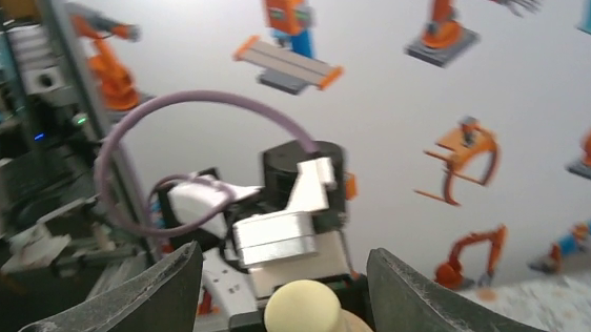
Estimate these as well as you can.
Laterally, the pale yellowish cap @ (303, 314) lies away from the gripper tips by 0.7 cm right.
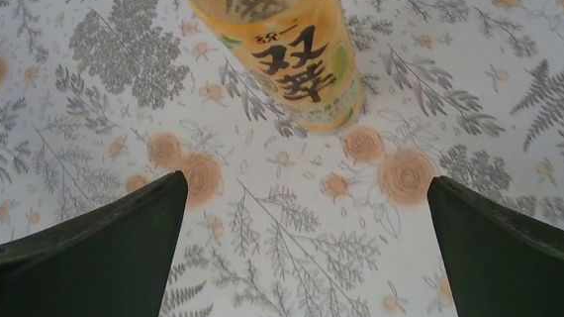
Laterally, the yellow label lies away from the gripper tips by 1.1 cm left.
